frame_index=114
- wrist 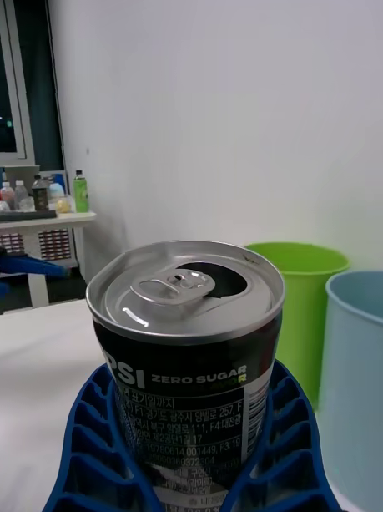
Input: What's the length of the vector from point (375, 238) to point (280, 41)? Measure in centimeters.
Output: Around 38.0 cm.
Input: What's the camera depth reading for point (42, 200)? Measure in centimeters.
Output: The depth is 166.1 cm.
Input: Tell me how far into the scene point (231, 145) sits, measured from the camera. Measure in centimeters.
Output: About 74.5 cm.
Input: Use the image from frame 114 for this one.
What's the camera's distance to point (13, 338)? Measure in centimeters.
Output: Depth: 68.9 cm.
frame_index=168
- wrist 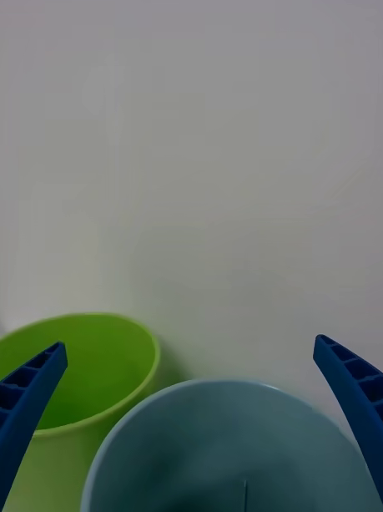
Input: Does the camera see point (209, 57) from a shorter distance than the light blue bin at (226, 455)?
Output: yes
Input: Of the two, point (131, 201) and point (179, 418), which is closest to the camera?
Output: point (179, 418)
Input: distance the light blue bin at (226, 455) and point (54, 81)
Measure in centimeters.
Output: Around 41.5 cm, point to point.
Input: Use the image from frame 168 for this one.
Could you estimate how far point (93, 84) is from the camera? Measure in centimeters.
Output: About 32.2 cm from the camera.
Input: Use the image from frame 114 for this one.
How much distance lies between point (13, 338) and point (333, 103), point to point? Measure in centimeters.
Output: ~74.6 cm
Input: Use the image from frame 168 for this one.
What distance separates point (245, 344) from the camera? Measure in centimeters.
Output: I'd say 28.1 cm.
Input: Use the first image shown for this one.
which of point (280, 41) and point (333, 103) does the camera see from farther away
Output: Point (280, 41) is deeper.
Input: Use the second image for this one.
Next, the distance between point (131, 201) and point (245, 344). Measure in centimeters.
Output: My estimate is 17.5 cm.
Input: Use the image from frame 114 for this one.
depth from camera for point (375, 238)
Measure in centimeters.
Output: Around 46.5 cm.
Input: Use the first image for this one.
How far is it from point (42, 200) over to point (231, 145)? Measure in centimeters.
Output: It comes to 124.8 cm.
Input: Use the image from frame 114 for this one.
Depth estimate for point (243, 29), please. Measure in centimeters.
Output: Point (243, 29) sits about 65.0 cm away.
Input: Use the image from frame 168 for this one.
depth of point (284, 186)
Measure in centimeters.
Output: Around 22.3 cm.
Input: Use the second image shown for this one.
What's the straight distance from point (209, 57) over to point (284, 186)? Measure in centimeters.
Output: Somewhere around 10.8 cm.
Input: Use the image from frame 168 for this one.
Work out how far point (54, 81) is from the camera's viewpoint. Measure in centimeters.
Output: The camera is 36.2 cm from point (54, 81).
